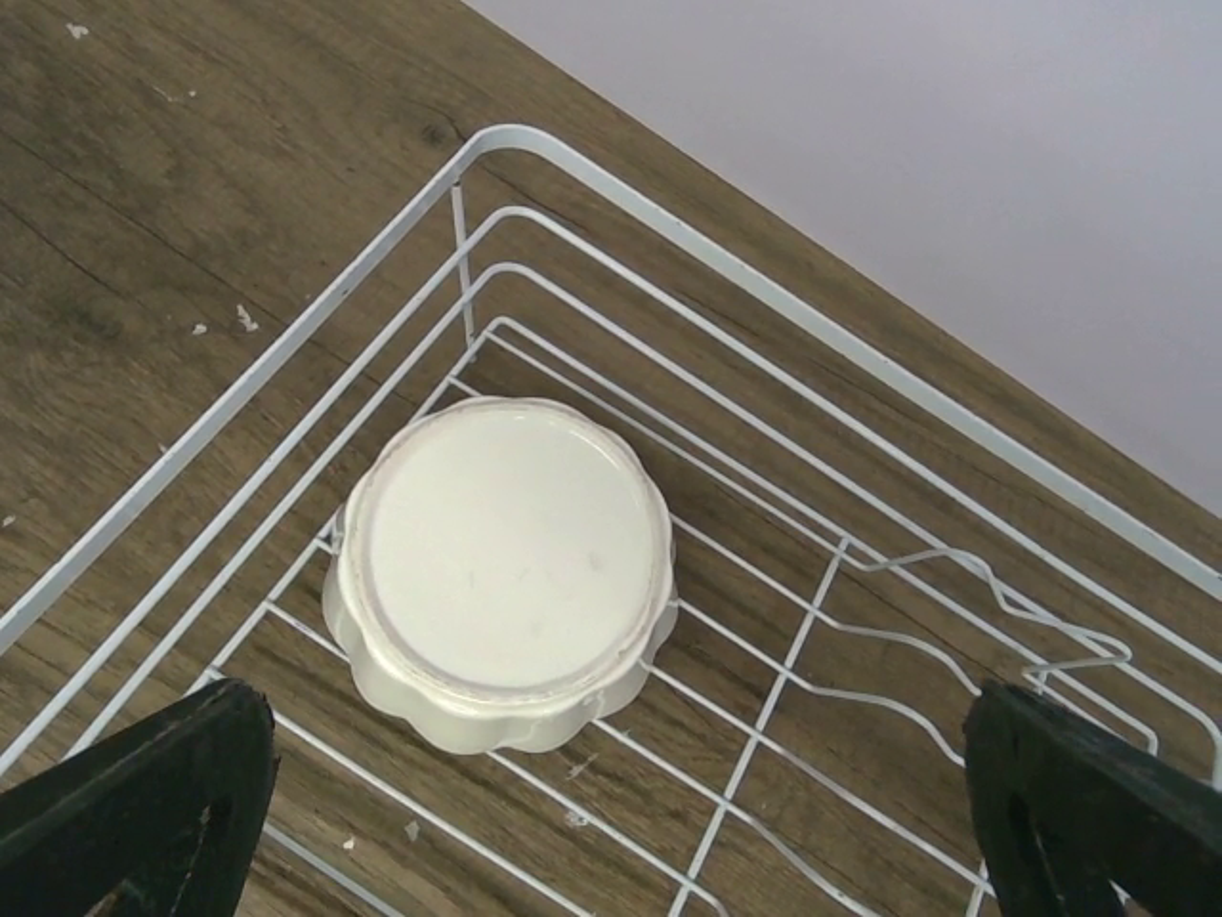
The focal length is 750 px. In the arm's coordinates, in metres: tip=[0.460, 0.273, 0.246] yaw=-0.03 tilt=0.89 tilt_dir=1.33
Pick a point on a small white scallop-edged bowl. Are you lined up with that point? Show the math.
Small white scallop-edged bowl: at (503, 600)
Spot straight below the gripper: (478, 769)
Offset right in the image ≈ -0.002 m
Offset up in the image ≈ 0.053 m
Image right, in the arm's axes = (cos(yaw), sin(yaw)) = (cos(-0.03), sin(-0.03)) = (1.000, -0.030)
Image up, in the arm's axes = (-sin(yaw), cos(yaw)) = (0.030, 1.000)
Move = offset right × image right + offset up × image up = -0.002 × (1.000, -0.030) + 0.053 × (0.030, 1.000) = (0.000, 0.053) m
Goal = tip + move = (0.460, 0.273) + (0.000, 0.053) = (0.460, 0.326) m
Distance to move = √(0.000² + 0.053²) = 0.053 m
Lined up (within 0.02 m)? 0.053 ≥ 0.02, so no
